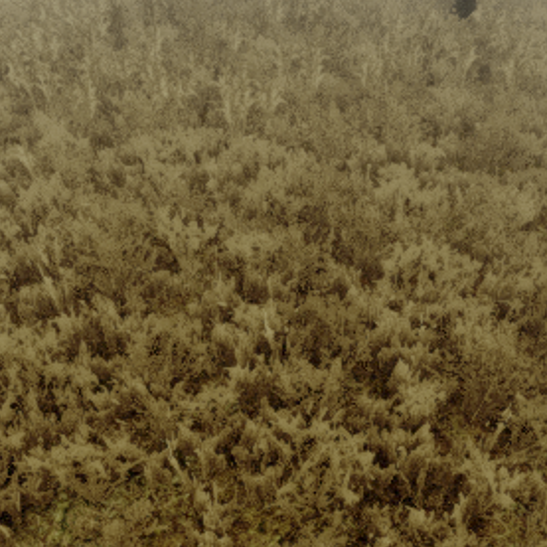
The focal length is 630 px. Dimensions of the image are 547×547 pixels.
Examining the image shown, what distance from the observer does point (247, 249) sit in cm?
544

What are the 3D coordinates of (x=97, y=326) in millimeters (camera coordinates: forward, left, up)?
(5103, 1408, -458)

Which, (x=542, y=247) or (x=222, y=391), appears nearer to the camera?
(x=222, y=391)

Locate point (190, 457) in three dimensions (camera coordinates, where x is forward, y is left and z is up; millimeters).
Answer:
(4272, 574, -1294)

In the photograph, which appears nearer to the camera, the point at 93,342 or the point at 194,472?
the point at 194,472

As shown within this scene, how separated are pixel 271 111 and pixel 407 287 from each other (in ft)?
10.5

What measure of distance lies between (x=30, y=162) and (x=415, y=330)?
13.9 ft

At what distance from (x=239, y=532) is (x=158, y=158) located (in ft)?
14.8

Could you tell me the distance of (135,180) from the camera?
6.75 metres

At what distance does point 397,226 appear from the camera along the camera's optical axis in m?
6.05

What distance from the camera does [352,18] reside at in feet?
33.7

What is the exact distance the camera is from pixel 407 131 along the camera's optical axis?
7.26 metres

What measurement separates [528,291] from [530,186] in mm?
2184

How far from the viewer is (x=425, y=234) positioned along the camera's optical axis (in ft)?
19.8

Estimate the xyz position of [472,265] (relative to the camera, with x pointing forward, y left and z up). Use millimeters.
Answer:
(5634, -1777, 38)

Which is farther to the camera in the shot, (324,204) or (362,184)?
(362,184)

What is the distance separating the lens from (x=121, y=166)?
7.02 metres

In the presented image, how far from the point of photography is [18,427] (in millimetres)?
4284

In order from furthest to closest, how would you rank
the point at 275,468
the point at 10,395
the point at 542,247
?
1. the point at 542,247
2. the point at 10,395
3. the point at 275,468

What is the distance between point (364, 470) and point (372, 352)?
60.2 inches

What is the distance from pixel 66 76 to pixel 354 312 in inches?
227

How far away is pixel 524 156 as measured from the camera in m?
7.28

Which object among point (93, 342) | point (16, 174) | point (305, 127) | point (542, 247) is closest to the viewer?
point (93, 342)
